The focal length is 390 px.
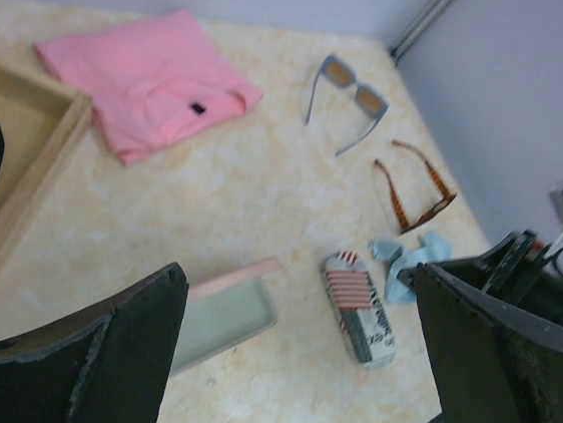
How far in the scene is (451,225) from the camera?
71.9 centimetres

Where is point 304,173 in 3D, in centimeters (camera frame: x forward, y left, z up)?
(61.3, -3.6, 5.8)

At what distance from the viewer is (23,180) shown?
384 millimetres

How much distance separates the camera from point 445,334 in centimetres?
11.4

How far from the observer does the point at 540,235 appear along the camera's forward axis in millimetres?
729

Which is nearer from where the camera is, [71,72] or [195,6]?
[71,72]

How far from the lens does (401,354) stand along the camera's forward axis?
21.57 inches

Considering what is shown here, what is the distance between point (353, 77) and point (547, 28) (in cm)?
34.7

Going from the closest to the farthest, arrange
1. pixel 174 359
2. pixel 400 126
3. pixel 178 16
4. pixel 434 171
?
pixel 174 359
pixel 178 16
pixel 434 171
pixel 400 126

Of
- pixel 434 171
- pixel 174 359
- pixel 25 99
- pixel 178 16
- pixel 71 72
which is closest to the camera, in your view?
pixel 174 359

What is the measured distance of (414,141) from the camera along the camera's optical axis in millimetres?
778

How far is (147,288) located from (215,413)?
356 millimetres

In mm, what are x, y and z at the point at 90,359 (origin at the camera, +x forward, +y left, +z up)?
(84, 41, -32)

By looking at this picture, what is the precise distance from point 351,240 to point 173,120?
1.005ft

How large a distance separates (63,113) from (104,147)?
2.21 inches

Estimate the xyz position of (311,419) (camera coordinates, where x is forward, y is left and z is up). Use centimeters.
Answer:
(45.4, -3.5, -24.7)

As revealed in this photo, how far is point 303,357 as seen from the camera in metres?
0.483

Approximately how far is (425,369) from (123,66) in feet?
1.945

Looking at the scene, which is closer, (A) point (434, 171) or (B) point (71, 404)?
(B) point (71, 404)

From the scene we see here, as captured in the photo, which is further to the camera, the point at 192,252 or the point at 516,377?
the point at 192,252

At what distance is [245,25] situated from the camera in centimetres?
70.4

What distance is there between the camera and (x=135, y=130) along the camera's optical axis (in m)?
0.484

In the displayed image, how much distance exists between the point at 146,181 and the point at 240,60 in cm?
28.8
